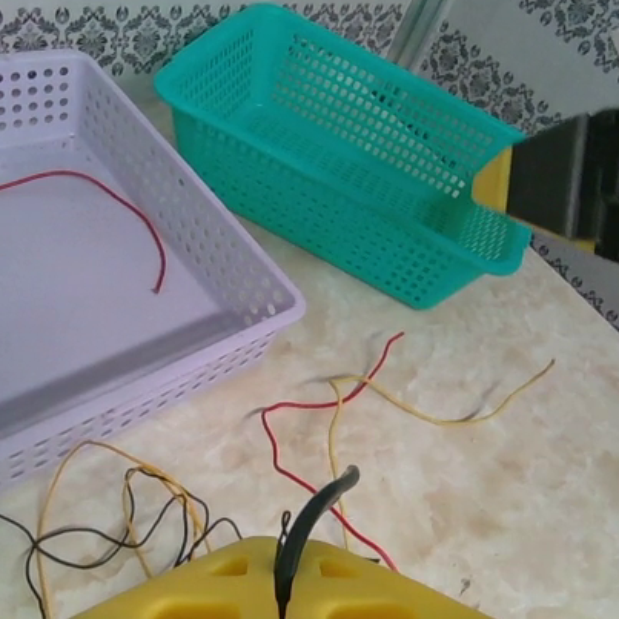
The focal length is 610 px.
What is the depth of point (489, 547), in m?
0.46
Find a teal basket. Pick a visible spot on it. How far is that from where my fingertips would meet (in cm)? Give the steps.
Where the fingertips would meet: at (283, 571), depth ≈ 9.4 cm
Teal basket: at (317, 139), depth ≈ 69.7 cm
Forward = object depth - fingertip depth = 69.7 - 9.4 = 60.3 cm
Right of the fingertips ≈ 4.4 cm
Down from the fingertips ≈ -27.9 cm
Straight-line distance = sqrt(forward^2 + right^2 + down^2) = sqrt(60.3^2 + 4.4^2 + (-27.9)^2) = 66.6 cm
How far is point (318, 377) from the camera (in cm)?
50.7
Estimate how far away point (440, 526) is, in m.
0.46
